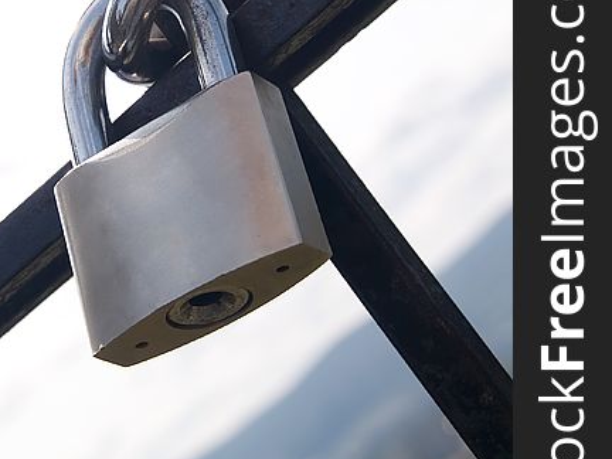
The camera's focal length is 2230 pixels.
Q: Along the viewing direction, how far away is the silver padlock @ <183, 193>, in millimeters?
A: Looks like 358 mm.
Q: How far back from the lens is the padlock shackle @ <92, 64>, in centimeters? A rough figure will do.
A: 40 cm, roughly.
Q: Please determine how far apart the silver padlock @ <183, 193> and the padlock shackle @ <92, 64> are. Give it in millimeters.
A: Best guess: 50 mm.
